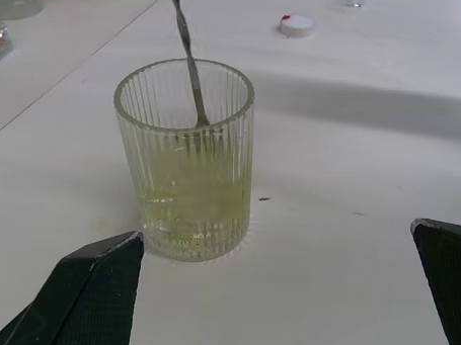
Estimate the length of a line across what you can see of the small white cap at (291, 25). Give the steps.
Real span ≈ 3.9 cm
Opposite edges: (279, 25), (313, 25)
Apparent span = 313 − 279 = 34 px
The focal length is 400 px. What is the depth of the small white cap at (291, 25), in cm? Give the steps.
Depth = focal length × real span / apparent span = 400 × 3.9 / 34 = 45.9 cm
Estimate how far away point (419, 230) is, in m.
0.097
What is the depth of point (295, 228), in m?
0.259
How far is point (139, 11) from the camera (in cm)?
50.1
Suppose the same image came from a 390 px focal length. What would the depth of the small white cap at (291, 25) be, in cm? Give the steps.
Depth = focal length × real span / apparent span = 390 × 3.9 / 34 = 44.7 cm
